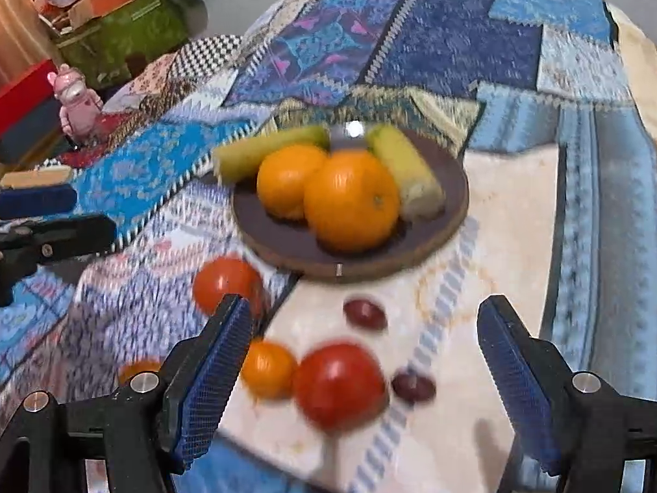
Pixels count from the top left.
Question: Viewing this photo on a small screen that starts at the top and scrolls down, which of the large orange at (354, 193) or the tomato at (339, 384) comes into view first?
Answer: The large orange.

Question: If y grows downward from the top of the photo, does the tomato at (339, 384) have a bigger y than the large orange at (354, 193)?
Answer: Yes.

